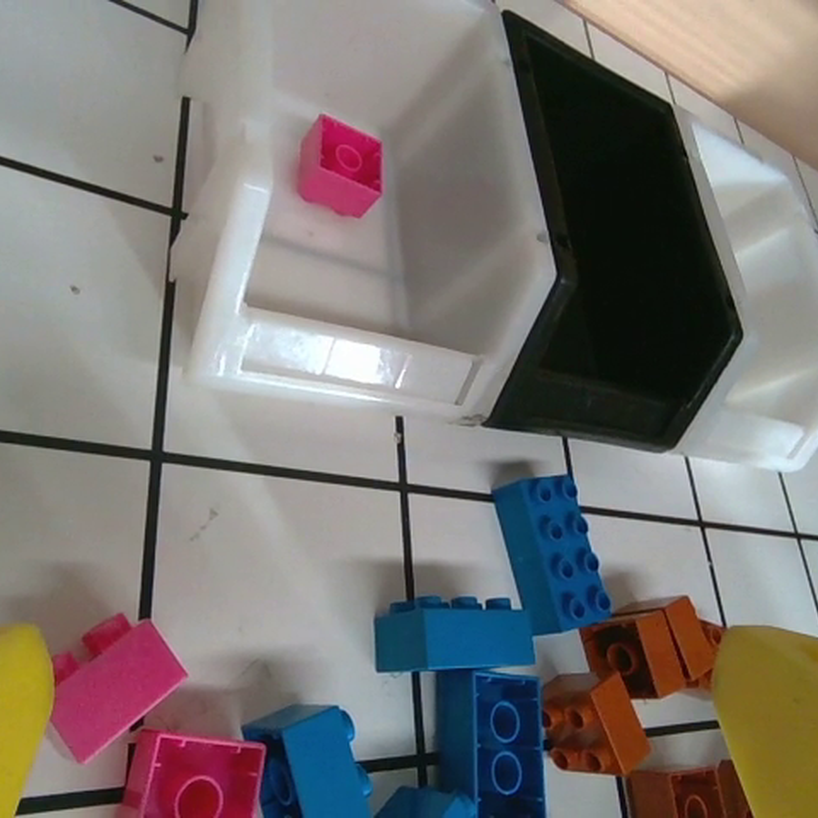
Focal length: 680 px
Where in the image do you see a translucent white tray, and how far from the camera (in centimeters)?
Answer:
(341, 363), 23.1 cm
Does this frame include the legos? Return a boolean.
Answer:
true
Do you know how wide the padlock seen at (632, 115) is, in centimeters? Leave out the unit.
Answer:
not in this picture
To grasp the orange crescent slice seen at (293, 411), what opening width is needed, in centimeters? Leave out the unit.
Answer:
can't see any orange crescent slice
